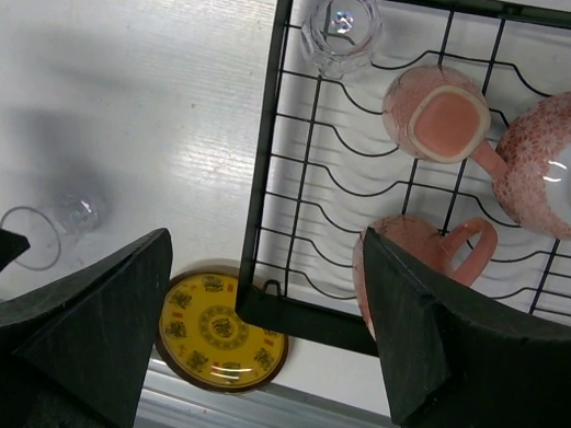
Left/right offset of the salmon-pink mug at 436,112 with respect to the end effector?
A) 9.7 cm to the left
B) 9.7 cm to the right
B
The yellow plate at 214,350: how far in front of the fingers, along the direction the hand points?
A) 2.2 cm
B) 8.2 cm
C) 1.1 cm
D) 4.3 cm
B
Is the dish rack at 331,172 positioned to the left or right of the gripper in this frame?
A) right
B) left
A
